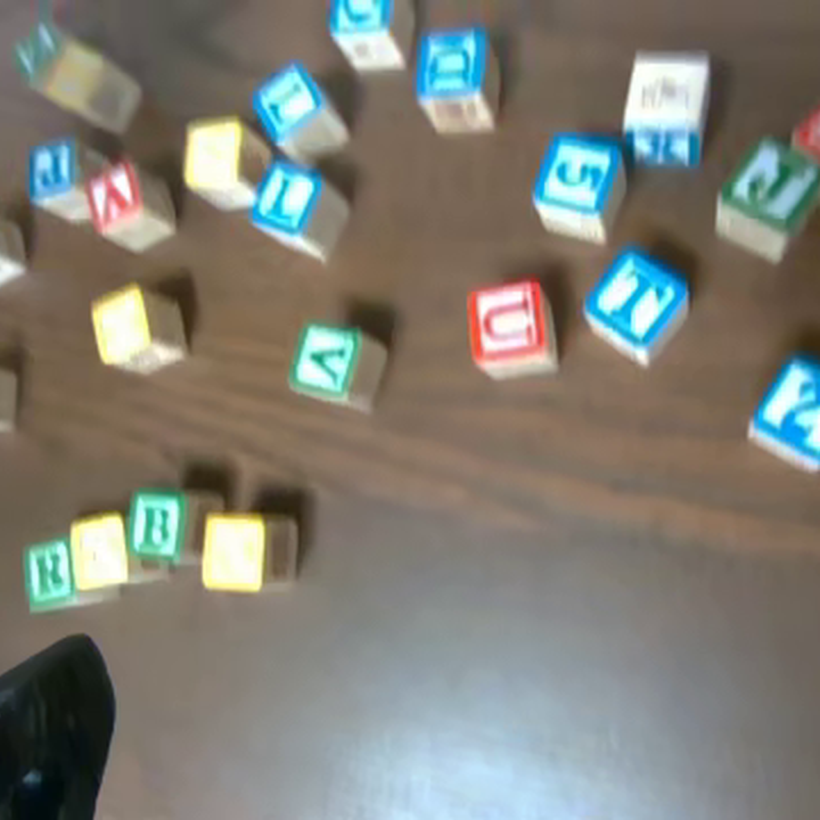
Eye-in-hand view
Are you pointing at the red-framed cube closely enough that the miss is under 1 cm?
nope

How far must I push the gripper forward so the fingertips line up with the red-framed cube?
21.5 cm

